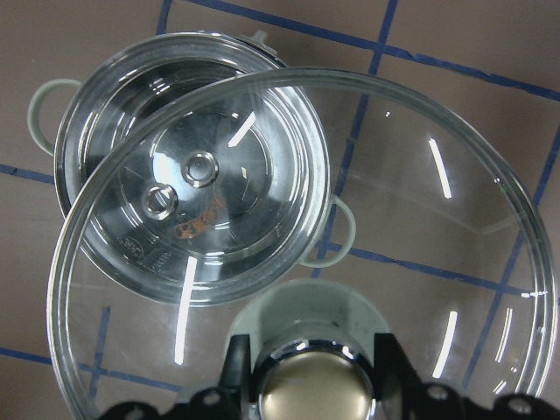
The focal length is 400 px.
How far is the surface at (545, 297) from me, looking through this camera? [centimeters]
Approximately 18.9 cm
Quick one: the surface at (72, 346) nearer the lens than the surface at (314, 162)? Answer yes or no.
Yes
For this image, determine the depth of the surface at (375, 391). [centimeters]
Approximately 14.5 cm
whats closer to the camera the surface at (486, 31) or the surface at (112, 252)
The surface at (112, 252)
